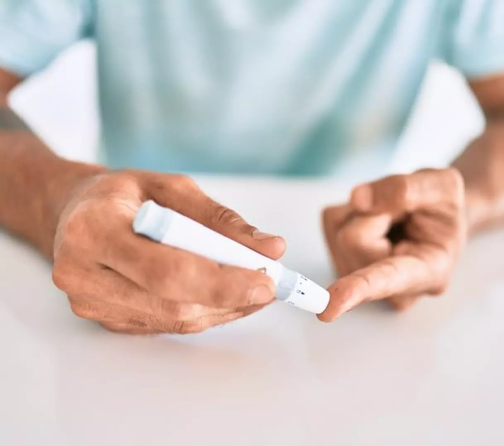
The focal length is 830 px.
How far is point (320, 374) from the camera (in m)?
0.458
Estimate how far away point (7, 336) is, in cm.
46.4
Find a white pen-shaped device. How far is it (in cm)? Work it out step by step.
Pixel: (227, 254)
Endpoints: (139, 211), (328, 302)
Span in pixels = sqrt((328 - 139)**2 + (302 - 211)**2) = 210 px
Actual span ~ 10.0 cm
Distance = focal length * actual span / span in pixels = 830 * 10.0 / 210 = 39.5 cm
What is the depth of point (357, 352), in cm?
47.6
